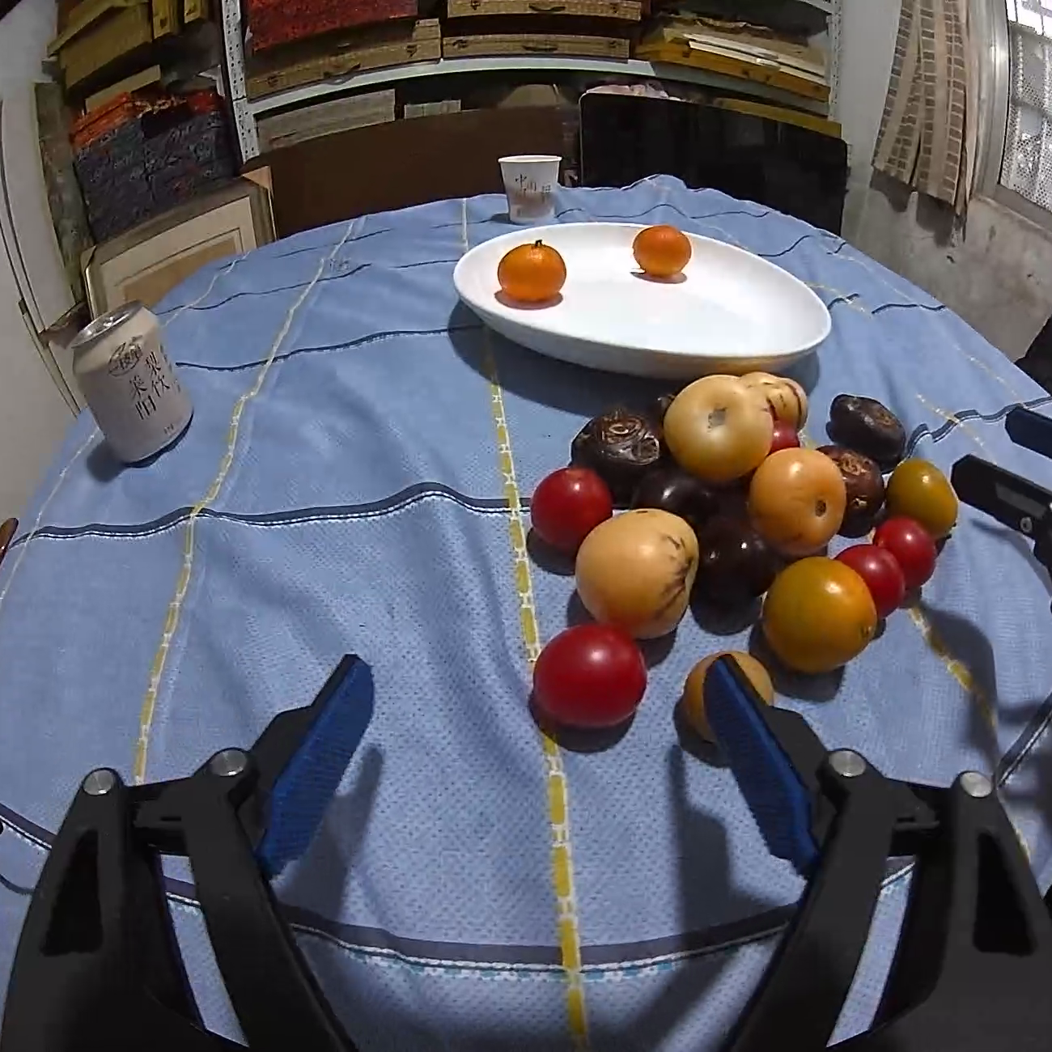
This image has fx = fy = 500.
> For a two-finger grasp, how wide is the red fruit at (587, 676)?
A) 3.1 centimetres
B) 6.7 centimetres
A
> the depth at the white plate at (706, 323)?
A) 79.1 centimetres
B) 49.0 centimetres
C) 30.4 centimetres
C
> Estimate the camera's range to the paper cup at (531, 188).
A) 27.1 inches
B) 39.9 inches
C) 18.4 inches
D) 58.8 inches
C
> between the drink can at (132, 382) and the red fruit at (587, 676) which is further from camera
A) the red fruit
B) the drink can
B
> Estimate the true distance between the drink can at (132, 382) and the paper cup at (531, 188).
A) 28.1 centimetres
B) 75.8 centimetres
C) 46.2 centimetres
C
